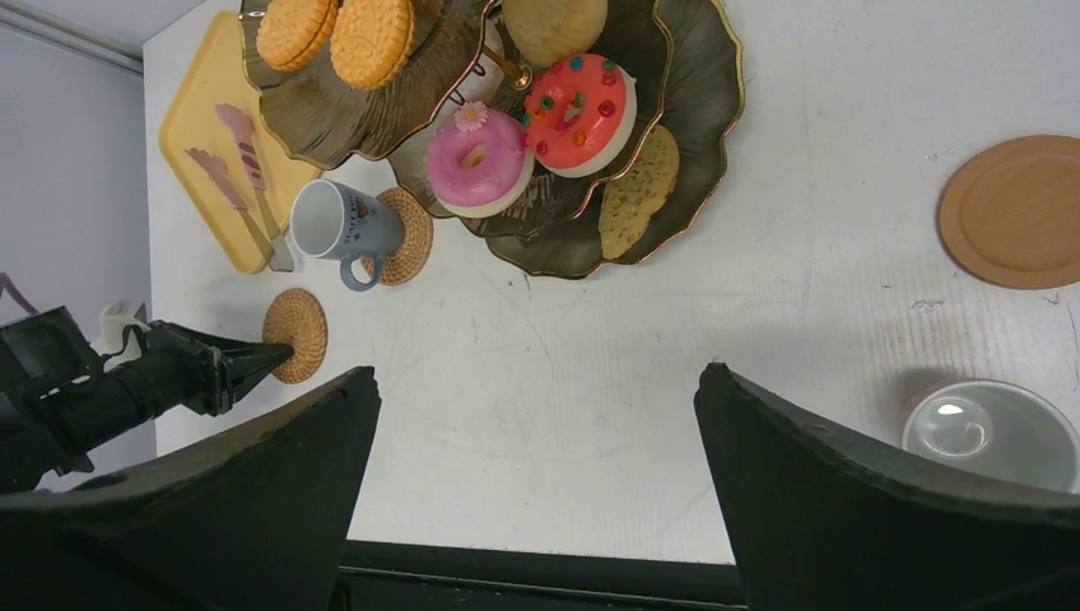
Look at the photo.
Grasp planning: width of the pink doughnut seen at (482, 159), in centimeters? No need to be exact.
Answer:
7cm
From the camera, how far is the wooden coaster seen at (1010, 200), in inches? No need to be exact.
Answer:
13in
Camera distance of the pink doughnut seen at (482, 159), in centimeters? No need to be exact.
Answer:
33cm
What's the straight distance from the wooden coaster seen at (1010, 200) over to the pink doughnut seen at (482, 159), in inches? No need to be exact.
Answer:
12in
